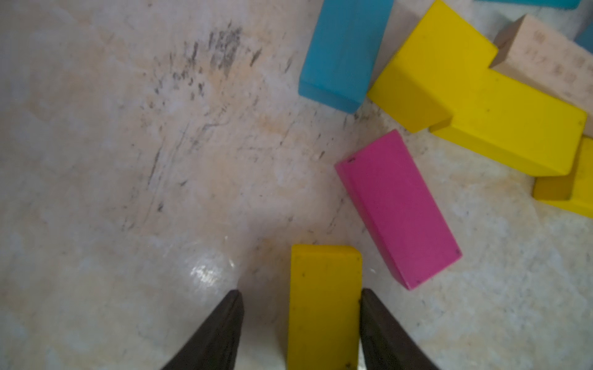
The TCP reaches the pink block at (397, 208) after a tool-frame translation of 0.041 meters right, 0.040 meters up and 0.011 meters forward.
The distance from the fingertips to the blue block at (343, 51) is 0.104 meters.
Relative to my fingers, the pale wood block at (546, 60) is on my right.
The approach depth from the fingertips to the pale wood block at (546, 60) is about 0.046 meters.
Aiming the tool tip at the yellow brick without moving forward requires 0.010 meters right and 0.018 meters up.
